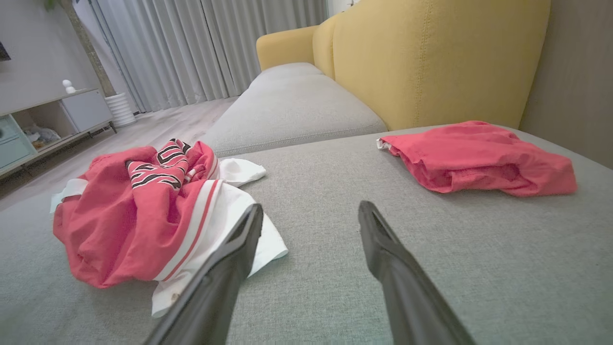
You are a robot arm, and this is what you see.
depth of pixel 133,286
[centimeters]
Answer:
roughly 21.1 cm
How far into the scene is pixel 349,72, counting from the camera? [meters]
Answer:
roughly 1.076 m
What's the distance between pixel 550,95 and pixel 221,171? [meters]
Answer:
roughly 0.731 m
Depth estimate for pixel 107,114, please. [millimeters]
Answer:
roughly 2493 mm
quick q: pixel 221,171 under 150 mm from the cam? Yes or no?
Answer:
no
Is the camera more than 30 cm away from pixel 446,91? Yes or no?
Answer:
yes
